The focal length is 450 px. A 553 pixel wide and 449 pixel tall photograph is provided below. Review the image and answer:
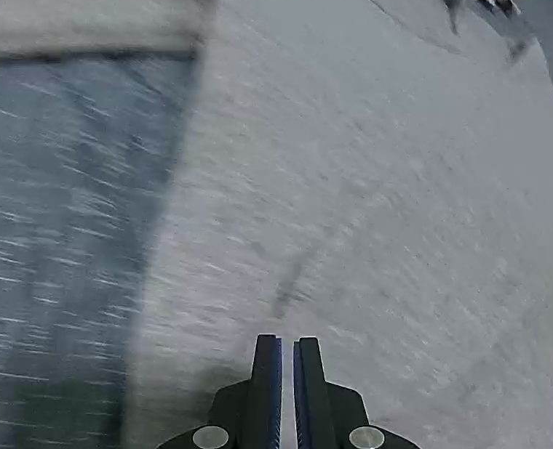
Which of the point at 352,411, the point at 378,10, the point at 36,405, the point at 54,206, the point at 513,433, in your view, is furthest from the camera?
the point at 378,10

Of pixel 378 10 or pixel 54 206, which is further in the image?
pixel 378 10

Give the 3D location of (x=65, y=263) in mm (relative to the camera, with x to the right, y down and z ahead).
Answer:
(-87, 16, 171)

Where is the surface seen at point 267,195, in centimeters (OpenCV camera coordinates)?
(-0.4, -1.4, 21.4)

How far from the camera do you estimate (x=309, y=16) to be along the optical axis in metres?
0.289

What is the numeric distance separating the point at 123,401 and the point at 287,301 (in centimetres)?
8.6

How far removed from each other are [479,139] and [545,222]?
0.319 ft

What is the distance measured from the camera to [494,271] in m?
0.291

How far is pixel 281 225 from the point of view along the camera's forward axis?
216 mm

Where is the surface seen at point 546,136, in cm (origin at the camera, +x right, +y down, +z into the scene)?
(29.0, -9.6, 41.7)

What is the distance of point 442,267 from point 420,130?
0.105 metres

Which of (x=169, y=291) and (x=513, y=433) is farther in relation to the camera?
(x=513, y=433)

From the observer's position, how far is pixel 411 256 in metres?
0.257

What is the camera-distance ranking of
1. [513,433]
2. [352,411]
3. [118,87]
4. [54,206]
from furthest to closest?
[513,433], [118,87], [54,206], [352,411]

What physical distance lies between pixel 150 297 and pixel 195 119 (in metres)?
0.085

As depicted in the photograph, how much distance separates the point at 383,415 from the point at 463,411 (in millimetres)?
62

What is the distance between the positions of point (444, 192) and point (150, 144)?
19.7 centimetres

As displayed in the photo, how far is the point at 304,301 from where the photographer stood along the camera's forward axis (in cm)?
21.1

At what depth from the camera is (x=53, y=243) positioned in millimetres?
170

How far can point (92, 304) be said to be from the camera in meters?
0.172

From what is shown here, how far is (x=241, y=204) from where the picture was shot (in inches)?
7.95

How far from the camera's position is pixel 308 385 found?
98 millimetres

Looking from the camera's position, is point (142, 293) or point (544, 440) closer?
point (142, 293)
